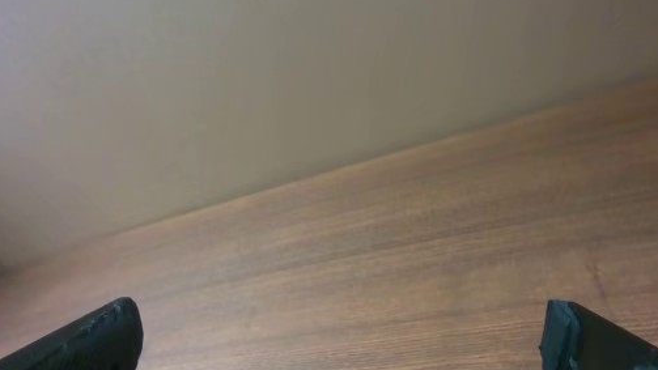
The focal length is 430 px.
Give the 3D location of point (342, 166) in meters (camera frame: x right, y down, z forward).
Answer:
(0.022, -0.030, 0.684)

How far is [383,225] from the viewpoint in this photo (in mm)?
476

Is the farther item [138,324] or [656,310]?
[656,310]

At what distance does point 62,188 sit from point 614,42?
3.103 feet

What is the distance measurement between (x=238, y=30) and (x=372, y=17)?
7.55 inches

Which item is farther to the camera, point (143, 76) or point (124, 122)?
point (124, 122)

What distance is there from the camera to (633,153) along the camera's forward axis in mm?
396

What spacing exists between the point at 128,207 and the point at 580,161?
2.471 feet

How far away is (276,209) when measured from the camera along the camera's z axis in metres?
0.633

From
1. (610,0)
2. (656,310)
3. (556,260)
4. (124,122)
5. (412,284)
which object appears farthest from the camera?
(124,122)

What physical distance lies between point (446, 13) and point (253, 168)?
0.386 meters

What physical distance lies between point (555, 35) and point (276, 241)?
0.442 m

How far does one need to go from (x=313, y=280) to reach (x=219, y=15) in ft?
1.298

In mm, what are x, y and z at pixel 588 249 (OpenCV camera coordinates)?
(203, 50, 324)

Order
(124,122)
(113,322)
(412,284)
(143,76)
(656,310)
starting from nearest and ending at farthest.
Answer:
(113,322) → (656,310) → (412,284) → (143,76) → (124,122)

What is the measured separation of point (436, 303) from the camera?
0.346m

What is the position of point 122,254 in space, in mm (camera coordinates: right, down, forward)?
(-351, 117, 744)

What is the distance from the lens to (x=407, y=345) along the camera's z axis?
32.4 centimetres

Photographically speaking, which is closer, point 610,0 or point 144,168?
point 610,0

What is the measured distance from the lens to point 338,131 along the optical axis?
650 millimetres

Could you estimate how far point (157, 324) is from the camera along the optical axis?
0.500 meters

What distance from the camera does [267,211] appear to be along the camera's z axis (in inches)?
25.29

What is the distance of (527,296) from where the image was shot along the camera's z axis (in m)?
0.313
